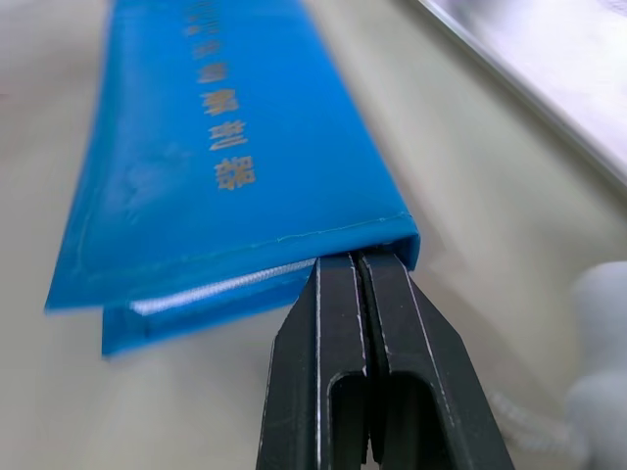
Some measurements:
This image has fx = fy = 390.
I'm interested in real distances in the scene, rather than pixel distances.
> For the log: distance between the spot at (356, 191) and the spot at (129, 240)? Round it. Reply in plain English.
6 cm or so.
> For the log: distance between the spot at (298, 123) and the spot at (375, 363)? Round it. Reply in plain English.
8 cm or so.
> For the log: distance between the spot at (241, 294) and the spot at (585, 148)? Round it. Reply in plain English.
13 cm or so.
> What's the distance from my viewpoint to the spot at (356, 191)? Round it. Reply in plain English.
Around 10 cm.
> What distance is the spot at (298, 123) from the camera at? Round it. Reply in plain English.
The depth is 12 cm.
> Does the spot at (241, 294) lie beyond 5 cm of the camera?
Yes.
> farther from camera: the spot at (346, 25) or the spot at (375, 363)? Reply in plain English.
That would be the spot at (346, 25).
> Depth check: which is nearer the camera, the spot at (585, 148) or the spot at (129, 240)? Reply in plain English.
The nearer one is the spot at (129, 240).
